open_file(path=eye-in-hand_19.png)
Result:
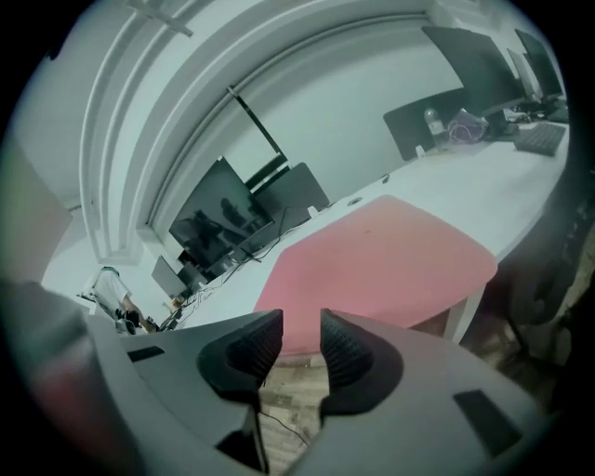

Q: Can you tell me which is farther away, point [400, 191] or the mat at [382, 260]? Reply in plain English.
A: Farther: point [400, 191]
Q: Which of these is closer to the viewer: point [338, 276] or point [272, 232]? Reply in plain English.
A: Point [338, 276] is nearer.
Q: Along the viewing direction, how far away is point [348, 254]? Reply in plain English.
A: Point [348, 254] sits about 29.3 centimetres away.
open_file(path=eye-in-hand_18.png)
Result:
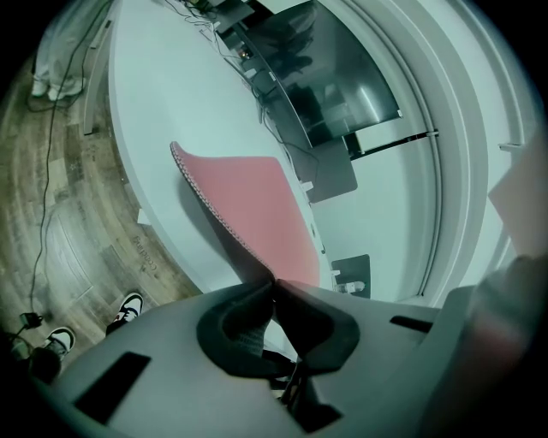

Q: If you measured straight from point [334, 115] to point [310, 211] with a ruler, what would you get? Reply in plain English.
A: roughly 44.0 centimetres
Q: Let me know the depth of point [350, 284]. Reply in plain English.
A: It's roughly 72.0 centimetres from the lens.
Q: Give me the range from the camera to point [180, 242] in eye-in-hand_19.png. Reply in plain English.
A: Close to 73.9 centimetres.
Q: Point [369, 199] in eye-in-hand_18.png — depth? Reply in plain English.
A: It's roughly 79.6 centimetres from the lens.
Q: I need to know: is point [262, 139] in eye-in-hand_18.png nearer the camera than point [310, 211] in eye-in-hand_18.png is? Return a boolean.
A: true
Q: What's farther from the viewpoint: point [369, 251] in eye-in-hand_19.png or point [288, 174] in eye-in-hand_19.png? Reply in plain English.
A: It would be point [288, 174] in eye-in-hand_19.png.
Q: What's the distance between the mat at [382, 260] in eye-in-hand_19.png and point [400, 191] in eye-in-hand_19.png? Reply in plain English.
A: 31.3 centimetres or so.
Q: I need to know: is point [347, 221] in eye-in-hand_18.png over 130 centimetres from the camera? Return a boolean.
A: false
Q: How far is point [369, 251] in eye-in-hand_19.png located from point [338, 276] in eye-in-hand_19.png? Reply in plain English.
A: It comes to 7.7 centimetres.
